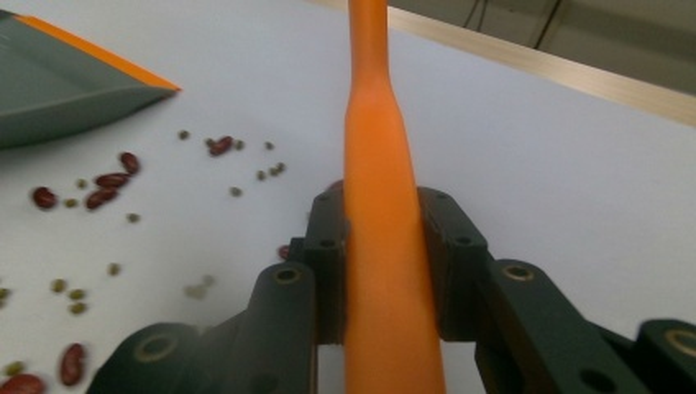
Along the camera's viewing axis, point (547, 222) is 19.2 centimeters out.
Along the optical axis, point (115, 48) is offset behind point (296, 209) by 9.4 centimeters.
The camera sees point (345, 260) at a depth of 7.9 centimeters.
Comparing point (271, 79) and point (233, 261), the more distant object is point (271, 79).
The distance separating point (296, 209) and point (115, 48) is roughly 22.1 centimeters.
